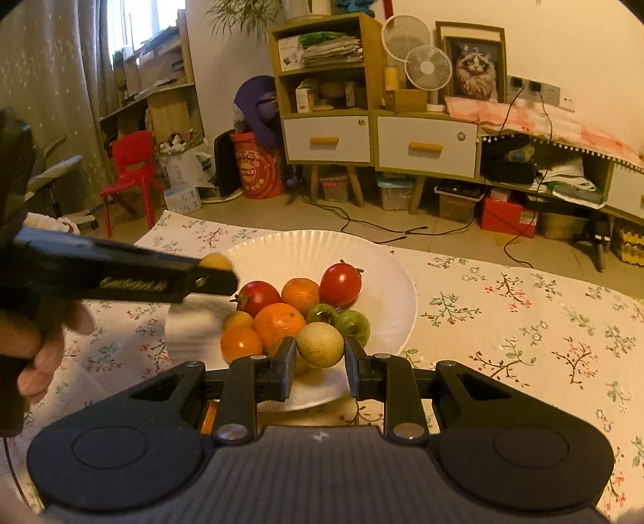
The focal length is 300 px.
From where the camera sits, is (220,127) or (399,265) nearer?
(399,265)

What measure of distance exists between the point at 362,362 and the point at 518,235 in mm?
1128

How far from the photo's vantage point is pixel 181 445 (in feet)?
0.157

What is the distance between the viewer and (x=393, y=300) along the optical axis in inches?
9.49

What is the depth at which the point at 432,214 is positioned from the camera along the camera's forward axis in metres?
1.128

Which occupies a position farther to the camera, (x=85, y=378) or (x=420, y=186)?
(x=420, y=186)

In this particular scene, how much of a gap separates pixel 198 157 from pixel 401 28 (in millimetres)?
1231

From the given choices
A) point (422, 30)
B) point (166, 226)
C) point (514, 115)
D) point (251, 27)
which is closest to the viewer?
point (166, 226)

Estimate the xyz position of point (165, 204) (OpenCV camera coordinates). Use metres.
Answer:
(-0.903, -0.409, 1.559)

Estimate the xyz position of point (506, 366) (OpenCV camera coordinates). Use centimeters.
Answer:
(15.0, 7.4, 20.0)

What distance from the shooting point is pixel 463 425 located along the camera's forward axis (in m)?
0.055

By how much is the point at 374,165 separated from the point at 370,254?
0.900 metres

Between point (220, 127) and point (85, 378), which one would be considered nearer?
point (85, 378)

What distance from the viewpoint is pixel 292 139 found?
1155 millimetres

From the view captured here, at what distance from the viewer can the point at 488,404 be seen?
0.060 meters

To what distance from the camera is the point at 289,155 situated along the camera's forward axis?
47.42 inches

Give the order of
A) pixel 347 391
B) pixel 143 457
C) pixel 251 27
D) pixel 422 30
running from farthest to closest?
1. pixel 251 27
2. pixel 422 30
3. pixel 347 391
4. pixel 143 457

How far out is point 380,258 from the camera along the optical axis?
27.9cm

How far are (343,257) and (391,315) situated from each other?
0.093 metres

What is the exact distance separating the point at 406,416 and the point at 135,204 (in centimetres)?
203.8

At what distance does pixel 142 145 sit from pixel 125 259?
172.6 centimetres

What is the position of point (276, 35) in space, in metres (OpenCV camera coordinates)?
(-0.176, -0.965, 0.919)

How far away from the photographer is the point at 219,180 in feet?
4.508
